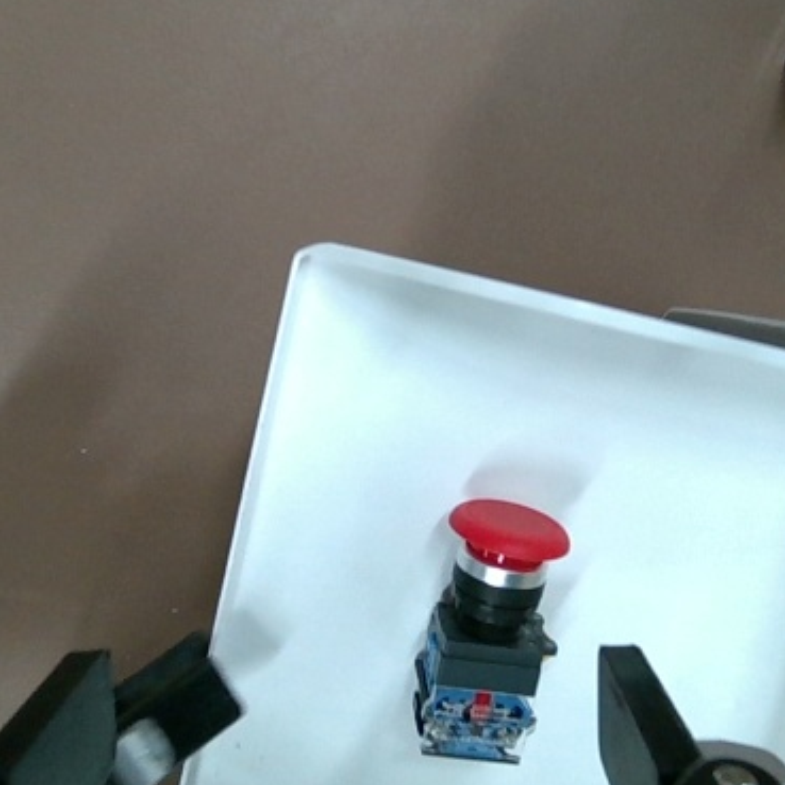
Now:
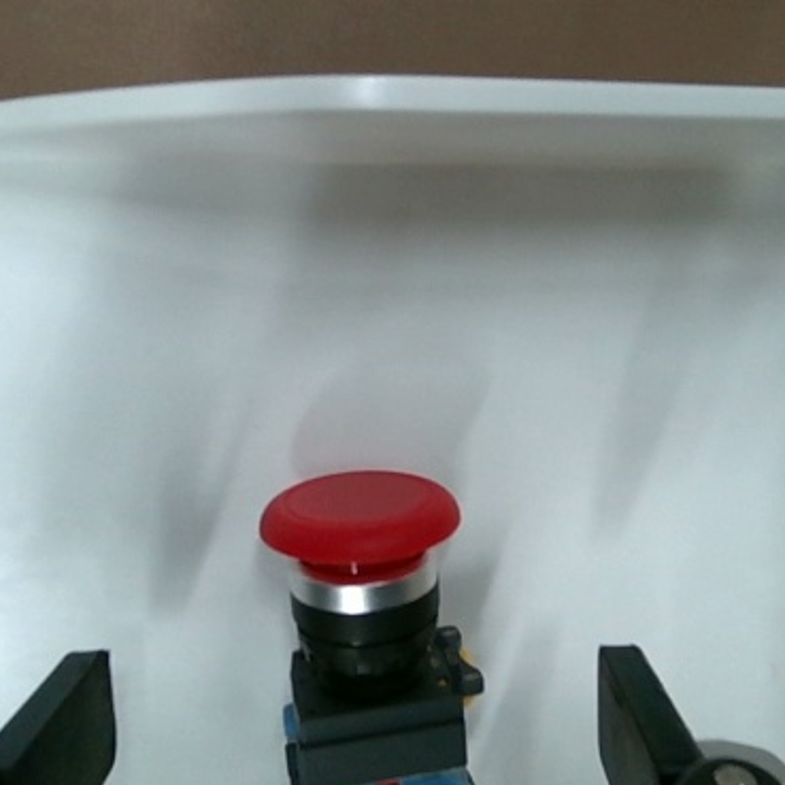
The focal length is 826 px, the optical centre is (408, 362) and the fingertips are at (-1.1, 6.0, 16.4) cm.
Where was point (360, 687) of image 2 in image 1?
[482, 631]
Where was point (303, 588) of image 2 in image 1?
[464, 561]
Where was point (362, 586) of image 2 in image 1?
[501, 570]
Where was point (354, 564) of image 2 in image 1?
[501, 556]
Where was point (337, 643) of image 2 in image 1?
[478, 600]
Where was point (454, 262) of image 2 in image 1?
[602, 391]
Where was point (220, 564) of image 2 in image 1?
[405, 533]
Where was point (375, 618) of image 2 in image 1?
[504, 591]
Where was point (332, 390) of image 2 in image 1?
[507, 446]
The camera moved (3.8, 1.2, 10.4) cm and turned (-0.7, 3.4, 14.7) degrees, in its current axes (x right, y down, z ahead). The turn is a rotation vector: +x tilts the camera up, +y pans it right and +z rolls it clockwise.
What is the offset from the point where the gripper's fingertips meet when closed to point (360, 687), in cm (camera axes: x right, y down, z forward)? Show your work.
In image 1: (482, 631)
Lens distortion: small
With the camera's turn undone = (482, 631) rotated by (0.7, -3.4, -14.7) degrees = (497, 597)
Disparity in x = 497 − 360 = 137 px
Pixels from centre = 497 − 408 = 89 px
Depth = (focal length × move right − pixels from centre × move ahead) ÷ disparity = (826 × 3.8 − 89 × 10.4) ÷ 137 = (3138.8 − 925.6) ÷ 137 = 2213.2 ÷ 137 = 16.2 cm
Right of the camera = (x − centre x) × depth ÷ focal length = (360 − 408) × 16.2 ÷ 826 = -0.9 cm
Down from the camera = (y − centre y) × depth ÷ focal length = (687 − 362) × 16.2 ÷ 826 = 6.4 cm
From the fingertips = (right, down, depth) − fingertips = (-0.9, 6.4, 16.2) − (-1.1, 6.0, 16.4) = (0.2, 0.4, -0.2) cm
Between the fingers? yes
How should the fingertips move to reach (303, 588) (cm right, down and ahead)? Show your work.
In image 1: (464, 561)
Lens distortion: small
With the camera's turn undone = (464, 561) rotated by (0.7, -3.4, -14.7) degrees = (462, 535)
Disparity in x = 462 − 303 = 159 px
Pixels from centre = 462 − 408 = 54 px
Depth = (focal length × move right − pixels from centre × move ahead) ÷ disparity = (826 × 3.8 − 54 × 10.4) ÷ 159 = (3138.8 − 561.6) ÷ 159 = 2577.2 ÷ 159 = 16.2 cm
Right of the camera = (x − centre x) × depth ÷ focal length = (303 − 408) × 16.2 ÷ 826 = -2.1 cm
Down from the camera = (y − centre y) × depth ÷ focal length = (588 − 362) × 16.2 ÷ 826 = 4.4 cm
From the fingertips = (right, down, depth) − fingertips = (-2.1, 4.4, 16.2) − (-1.1, 6.0, 16.4) = (-1.0, -1.6, -0.2) cm
Between the fingers? maybe
